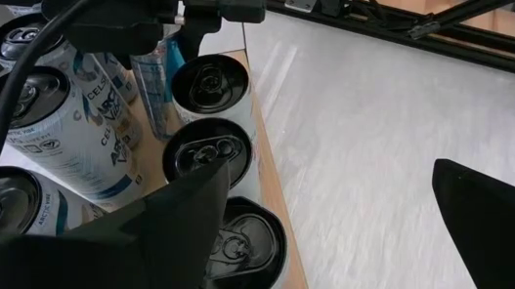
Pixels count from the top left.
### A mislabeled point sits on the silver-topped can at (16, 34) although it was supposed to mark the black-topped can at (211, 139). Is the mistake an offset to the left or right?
left

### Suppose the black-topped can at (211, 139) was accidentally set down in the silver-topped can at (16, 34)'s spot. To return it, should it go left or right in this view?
right

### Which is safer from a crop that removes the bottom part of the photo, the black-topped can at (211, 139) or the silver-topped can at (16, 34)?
the silver-topped can

